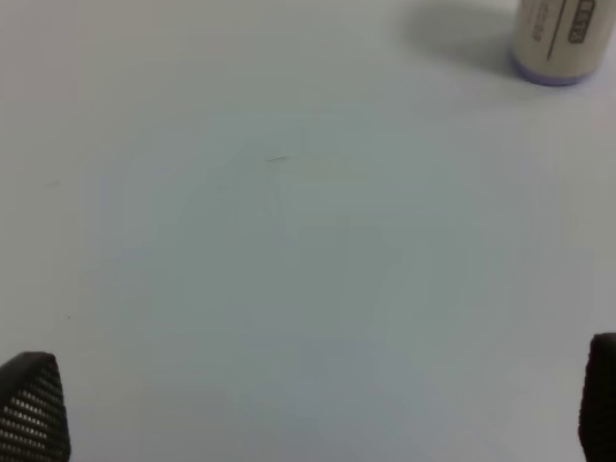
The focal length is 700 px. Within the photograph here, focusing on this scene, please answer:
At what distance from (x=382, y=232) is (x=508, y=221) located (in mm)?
76

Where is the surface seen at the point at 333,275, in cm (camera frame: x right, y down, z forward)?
(1.5, 2.6, 41.0)

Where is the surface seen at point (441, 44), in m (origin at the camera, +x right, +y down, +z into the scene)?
(0.097, -0.136, 0.515)

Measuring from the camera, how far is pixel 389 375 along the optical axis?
376 millimetres

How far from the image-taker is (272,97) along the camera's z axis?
492 mm

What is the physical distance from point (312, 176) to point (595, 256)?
0.176 meters

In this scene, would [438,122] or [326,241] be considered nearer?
[326,241]

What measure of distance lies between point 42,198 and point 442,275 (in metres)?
0.256

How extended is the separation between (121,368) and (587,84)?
35.7cm

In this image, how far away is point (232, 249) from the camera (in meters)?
0.423

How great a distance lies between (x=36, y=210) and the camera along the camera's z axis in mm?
445

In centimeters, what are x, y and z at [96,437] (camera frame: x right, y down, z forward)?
(-10.9, 10.6, 36.3)

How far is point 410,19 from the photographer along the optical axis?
531 millimetres

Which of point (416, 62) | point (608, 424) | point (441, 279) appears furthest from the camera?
point (416, 62)

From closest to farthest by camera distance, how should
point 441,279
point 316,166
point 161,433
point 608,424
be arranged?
1. point 608,424
2. point 161,433
3. point 441,279
4. point 316,166

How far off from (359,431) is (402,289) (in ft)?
0.283

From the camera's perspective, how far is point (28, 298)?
1.344 feet

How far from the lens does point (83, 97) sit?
0.498 m

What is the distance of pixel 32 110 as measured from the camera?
1.617 ft

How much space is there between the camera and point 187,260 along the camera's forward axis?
420 millimetres

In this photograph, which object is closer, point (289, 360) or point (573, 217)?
point (289, 360)

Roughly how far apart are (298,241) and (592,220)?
0.176 m

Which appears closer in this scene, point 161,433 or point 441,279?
point 161,433
